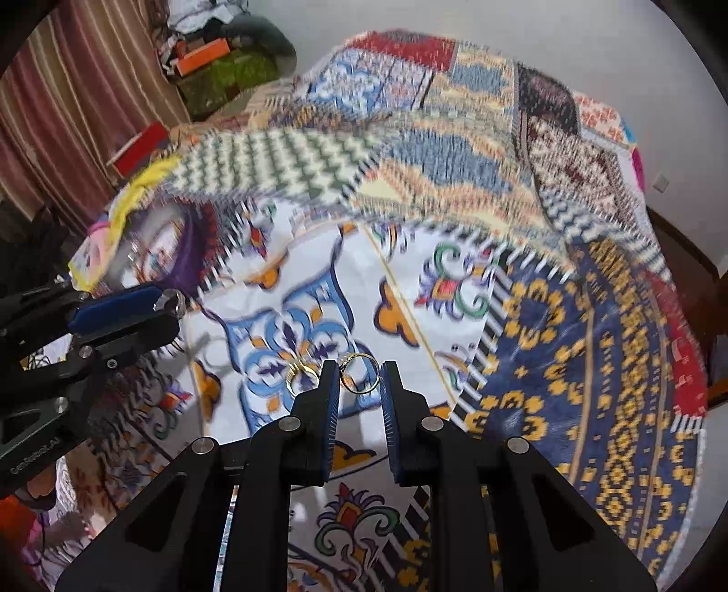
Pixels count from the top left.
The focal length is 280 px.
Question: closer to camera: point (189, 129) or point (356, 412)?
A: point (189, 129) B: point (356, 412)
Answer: B

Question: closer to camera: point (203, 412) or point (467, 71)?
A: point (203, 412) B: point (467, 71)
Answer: A

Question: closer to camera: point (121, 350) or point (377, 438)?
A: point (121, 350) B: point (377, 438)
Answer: A

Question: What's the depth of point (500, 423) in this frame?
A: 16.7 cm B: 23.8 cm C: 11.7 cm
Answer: C

